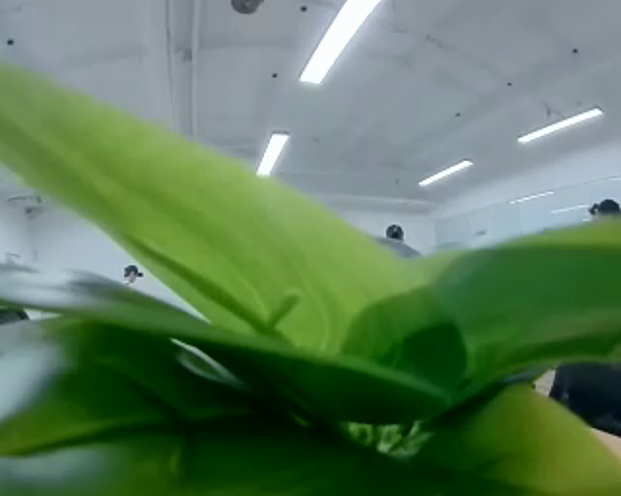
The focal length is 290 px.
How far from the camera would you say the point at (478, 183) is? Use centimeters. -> 522.8 cm
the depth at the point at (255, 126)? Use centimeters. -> 442.5 cm
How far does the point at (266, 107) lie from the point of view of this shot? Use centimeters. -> 404.0 cm
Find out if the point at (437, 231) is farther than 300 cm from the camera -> Yes
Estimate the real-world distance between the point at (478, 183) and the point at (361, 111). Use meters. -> 2.637 m
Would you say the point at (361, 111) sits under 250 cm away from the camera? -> No
